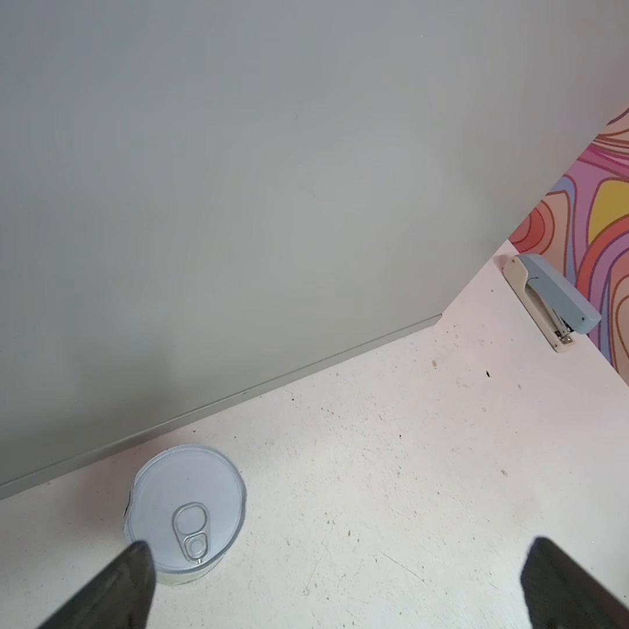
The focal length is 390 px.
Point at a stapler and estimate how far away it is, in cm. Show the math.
Pixel: (557, 306)
Opposite edges: (517, 256), (577, 332)
Apparent size = √((577 − 517)² + (332 − 256)²) = 97 px
Physical size ≈ 13.6 cm
Distance = focal length × physical size / apparent size = 390 × 13.6 / 97 = 54.7 cm
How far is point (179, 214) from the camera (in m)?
0.16
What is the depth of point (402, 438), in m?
0.41
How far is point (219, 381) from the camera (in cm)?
30.6
